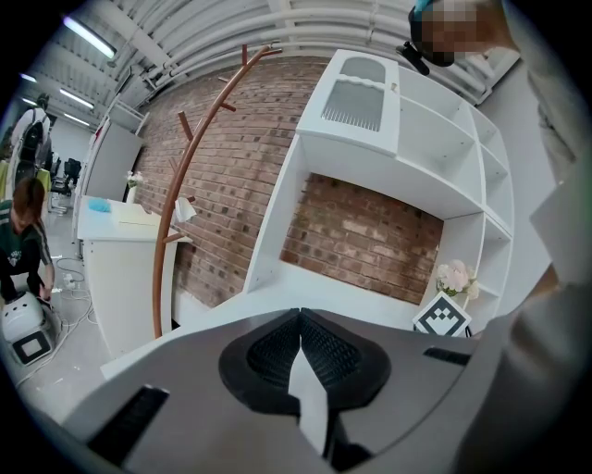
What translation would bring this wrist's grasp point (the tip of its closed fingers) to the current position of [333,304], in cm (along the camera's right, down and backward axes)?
(13.2, 20.9, -41.0)

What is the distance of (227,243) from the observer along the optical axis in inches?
29.65

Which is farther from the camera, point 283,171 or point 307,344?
point 283,171

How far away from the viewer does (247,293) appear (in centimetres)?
39.7

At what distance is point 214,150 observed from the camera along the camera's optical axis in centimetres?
79.7

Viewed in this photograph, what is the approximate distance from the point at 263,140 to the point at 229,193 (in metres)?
0.381

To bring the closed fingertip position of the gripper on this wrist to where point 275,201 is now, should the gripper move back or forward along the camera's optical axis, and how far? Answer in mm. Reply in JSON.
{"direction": "forward", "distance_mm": 275}

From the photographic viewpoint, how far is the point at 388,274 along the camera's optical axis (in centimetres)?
61.2

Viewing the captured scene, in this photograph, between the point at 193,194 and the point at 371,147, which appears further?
the point at 193,194

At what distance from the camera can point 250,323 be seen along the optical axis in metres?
0.079

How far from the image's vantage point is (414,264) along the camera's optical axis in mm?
588

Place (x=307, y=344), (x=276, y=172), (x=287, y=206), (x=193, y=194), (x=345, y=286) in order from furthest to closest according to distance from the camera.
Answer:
1. (x=193, y=194)
2. (x=276, y=172)
3. (x=345, y=286)
4. (x=287, y=206)
5. (x=307, y=344)

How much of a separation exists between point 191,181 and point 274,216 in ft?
2.852

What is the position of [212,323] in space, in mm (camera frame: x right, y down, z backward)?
(-174, 173, -232)

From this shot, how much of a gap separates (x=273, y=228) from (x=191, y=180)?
0.885m

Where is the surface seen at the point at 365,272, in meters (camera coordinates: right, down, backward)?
(0.326, 0.166, -0.631)

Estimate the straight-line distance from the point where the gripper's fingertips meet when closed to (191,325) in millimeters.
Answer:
255

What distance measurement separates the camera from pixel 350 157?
0.413 meters

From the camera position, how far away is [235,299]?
1.136ft

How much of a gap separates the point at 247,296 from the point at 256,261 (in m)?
0.110

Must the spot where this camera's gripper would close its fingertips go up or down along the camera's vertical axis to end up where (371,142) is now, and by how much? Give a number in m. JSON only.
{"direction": "up", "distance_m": 0.324}

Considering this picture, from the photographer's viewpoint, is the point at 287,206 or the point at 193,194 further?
the point at 193,194

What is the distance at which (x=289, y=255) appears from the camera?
2.270 ft

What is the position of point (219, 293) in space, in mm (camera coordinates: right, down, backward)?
(-480, 339, -757)

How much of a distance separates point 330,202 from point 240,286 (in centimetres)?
66.7

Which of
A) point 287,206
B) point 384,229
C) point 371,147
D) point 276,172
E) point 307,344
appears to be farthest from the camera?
point 276,172

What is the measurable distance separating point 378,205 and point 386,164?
0.965ft
